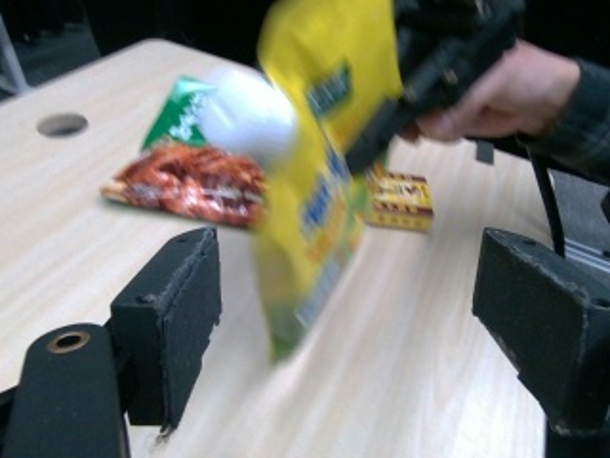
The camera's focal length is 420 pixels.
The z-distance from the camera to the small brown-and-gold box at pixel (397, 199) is 15.5 in.
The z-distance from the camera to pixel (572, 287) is 2.7 in.
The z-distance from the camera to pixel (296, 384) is 10.9 in.
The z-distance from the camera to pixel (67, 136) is 17.4 in.
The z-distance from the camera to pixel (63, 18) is 82.6 in.
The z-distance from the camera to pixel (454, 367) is 11.8 in.
